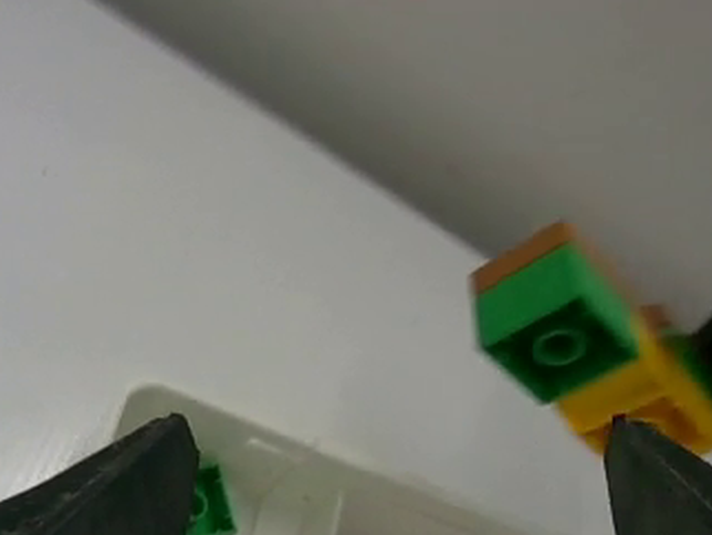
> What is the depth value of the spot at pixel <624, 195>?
around 0.574 meters
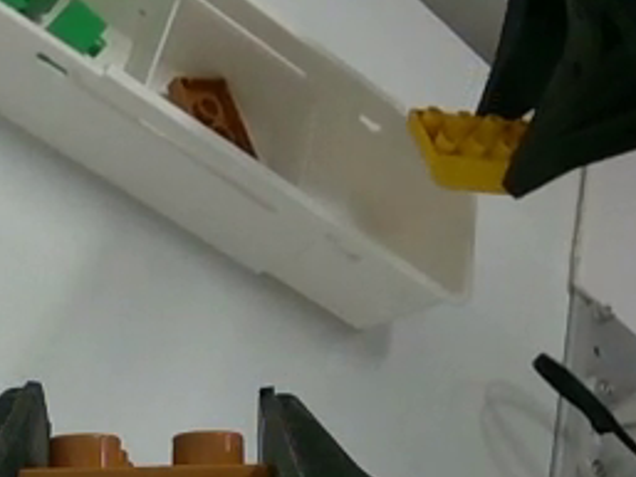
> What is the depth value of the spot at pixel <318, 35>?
around 0.587 meters
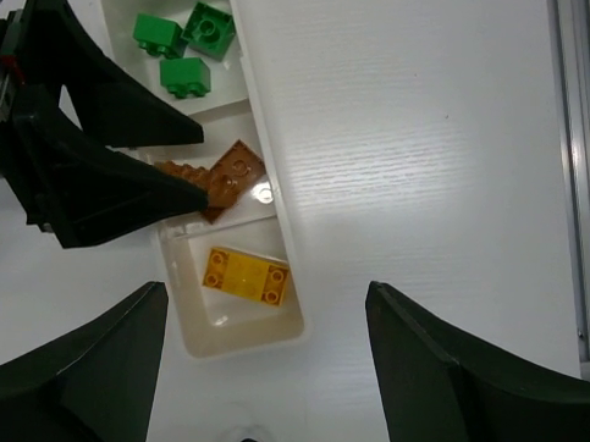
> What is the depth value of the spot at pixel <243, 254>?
around 0.371 meters
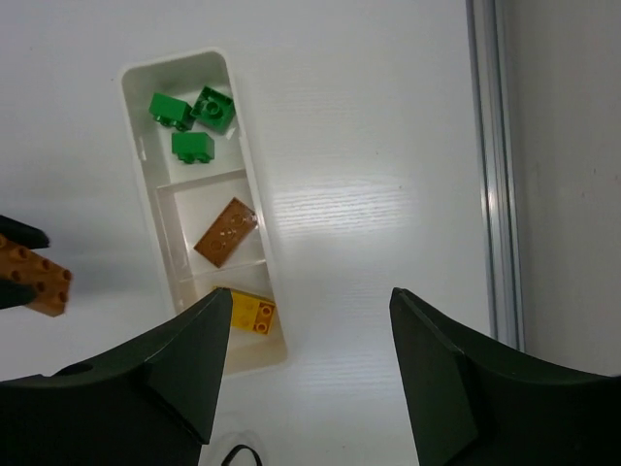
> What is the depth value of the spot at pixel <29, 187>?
around 0.378 meters
